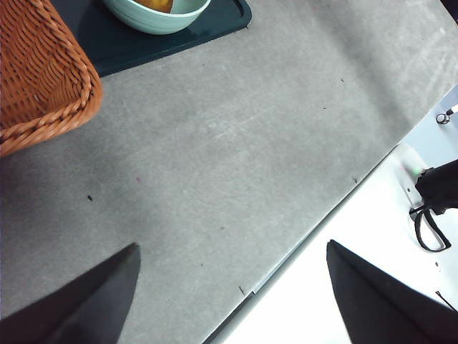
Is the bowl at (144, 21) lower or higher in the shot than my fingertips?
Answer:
higher
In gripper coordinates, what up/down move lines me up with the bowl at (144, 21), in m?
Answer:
0.096 m up
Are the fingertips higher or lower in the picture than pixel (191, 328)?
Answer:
higher
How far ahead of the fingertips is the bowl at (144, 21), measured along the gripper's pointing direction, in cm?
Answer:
23.7 cm
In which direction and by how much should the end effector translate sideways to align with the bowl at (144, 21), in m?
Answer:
0.087 m left
